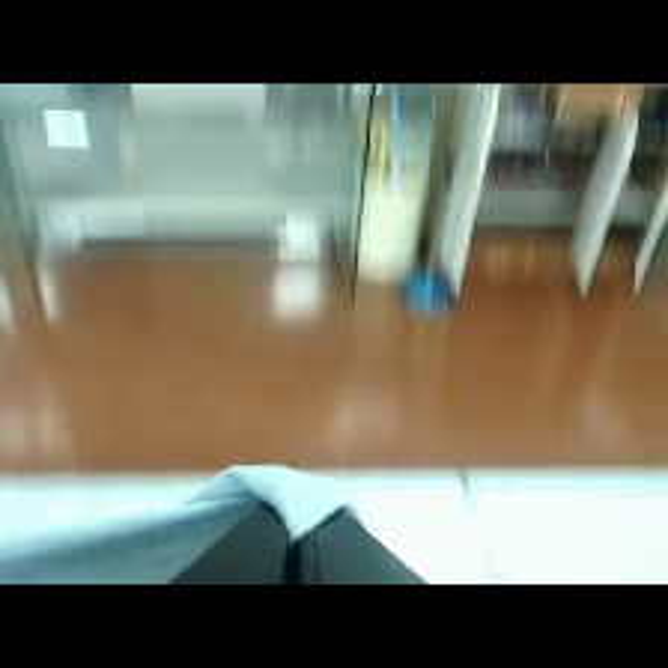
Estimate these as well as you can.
What is the depth value of pixel (76, 502) (cm)? Format: JSON
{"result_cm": 85.8}
What distance separates pixel (228, 544) from the camera (cm)? Format: JSON
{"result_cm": 14.8}
How far away from the viewer does pixel (222, 550) sit (cm)? Format: JSON
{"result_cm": 14.8}
